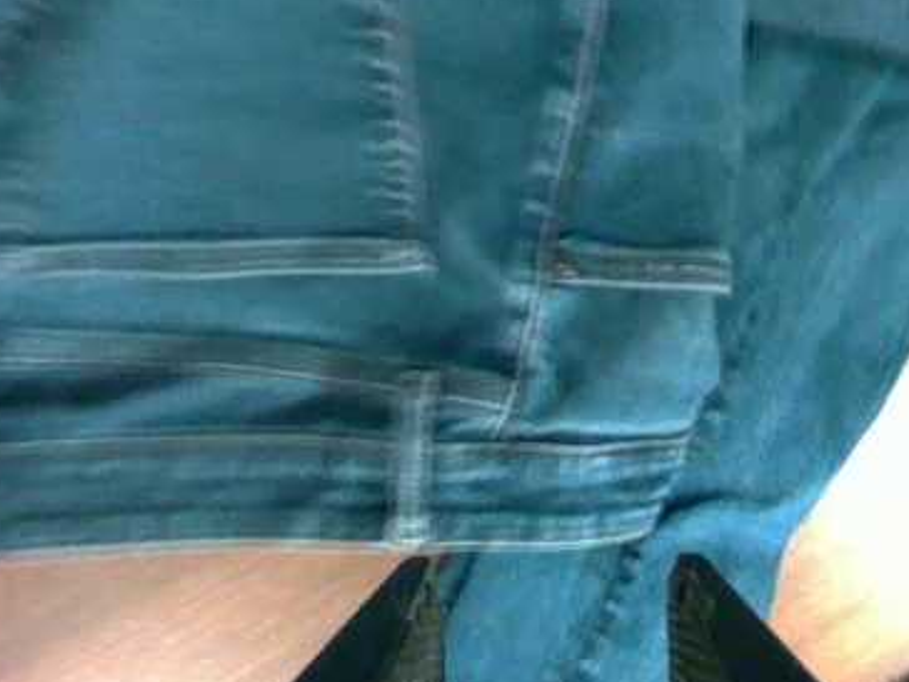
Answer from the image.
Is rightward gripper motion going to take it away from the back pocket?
yes
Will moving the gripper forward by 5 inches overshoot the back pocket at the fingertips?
no
